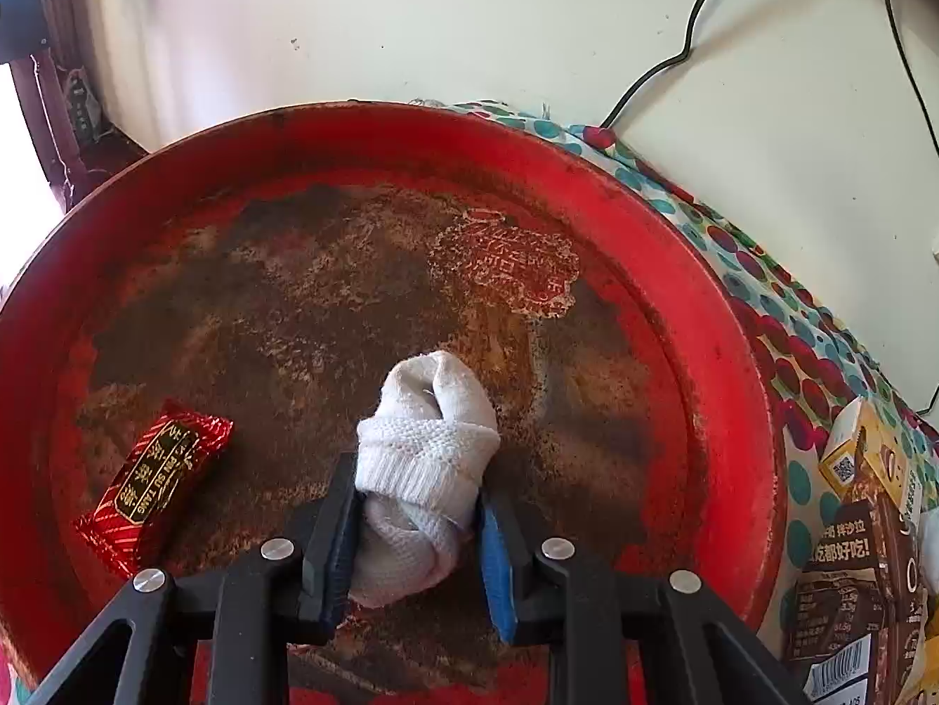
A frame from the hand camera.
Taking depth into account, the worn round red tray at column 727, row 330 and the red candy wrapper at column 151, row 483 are 230 mm apart.
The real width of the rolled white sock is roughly 31 mm.
